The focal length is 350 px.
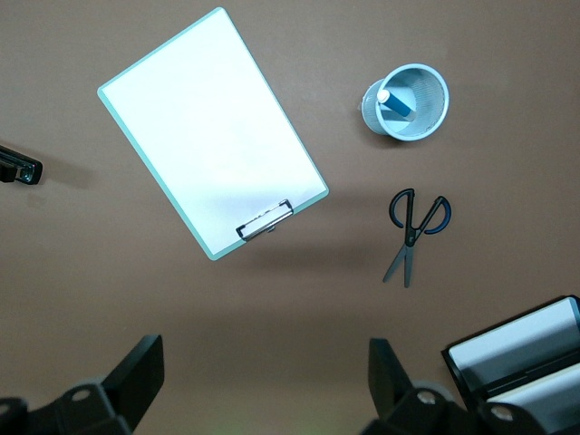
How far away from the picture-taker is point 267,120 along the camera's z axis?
521 mm

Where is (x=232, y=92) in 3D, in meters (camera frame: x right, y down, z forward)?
(-0.088, -0.185, 0.512)

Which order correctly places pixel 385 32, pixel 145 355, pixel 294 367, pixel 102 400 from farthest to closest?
pixel 294 367, pixel 385 32, pixel 145 355, pixel 102 400

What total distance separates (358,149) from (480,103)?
192 mm

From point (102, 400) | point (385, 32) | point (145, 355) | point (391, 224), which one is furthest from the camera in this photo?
point (391, 224)

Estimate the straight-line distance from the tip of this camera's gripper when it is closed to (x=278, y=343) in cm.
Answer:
47.0

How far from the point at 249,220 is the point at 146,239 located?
171 mm

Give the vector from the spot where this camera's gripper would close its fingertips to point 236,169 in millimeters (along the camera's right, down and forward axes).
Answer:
(-74, -136, 373)

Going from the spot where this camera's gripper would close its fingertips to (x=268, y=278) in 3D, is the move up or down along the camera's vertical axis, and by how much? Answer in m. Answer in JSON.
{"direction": "down", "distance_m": 0.039}

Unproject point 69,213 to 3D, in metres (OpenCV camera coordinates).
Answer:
(-0.355, -0.009, 0.554)

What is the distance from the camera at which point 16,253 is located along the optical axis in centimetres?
56.9

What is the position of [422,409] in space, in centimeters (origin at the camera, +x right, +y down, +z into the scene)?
(3.7, 5.4, 9.9)

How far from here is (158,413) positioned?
2.098 feet

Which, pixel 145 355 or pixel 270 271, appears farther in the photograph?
pixel 270 271

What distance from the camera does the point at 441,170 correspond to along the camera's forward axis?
0.540 m

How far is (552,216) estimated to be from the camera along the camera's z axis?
557 mm

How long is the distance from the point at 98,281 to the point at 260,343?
0.292 meters

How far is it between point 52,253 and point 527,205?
772 mm

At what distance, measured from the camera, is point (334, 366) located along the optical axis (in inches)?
24.32

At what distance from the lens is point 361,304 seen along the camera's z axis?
59.1 cm

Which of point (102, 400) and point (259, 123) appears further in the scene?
point (259, 123)

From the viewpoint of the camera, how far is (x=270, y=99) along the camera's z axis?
1.687 feet

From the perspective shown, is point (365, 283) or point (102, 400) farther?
point (365, 283)

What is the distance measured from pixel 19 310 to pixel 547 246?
89.0 cm

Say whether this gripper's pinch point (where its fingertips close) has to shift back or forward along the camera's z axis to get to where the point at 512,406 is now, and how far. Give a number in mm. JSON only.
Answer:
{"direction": "back", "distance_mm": 66}

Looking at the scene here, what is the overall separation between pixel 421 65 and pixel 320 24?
0.167 metres

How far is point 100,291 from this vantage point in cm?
58.5
